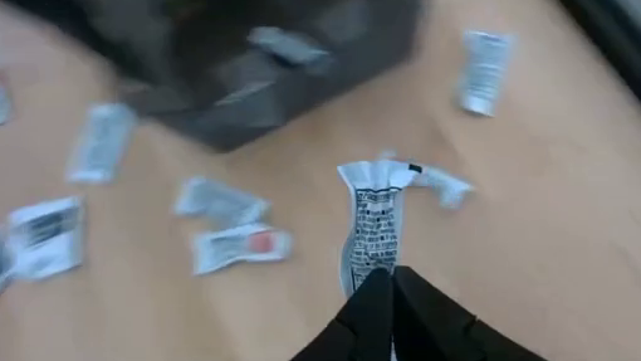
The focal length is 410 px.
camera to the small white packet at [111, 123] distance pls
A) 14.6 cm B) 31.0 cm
B
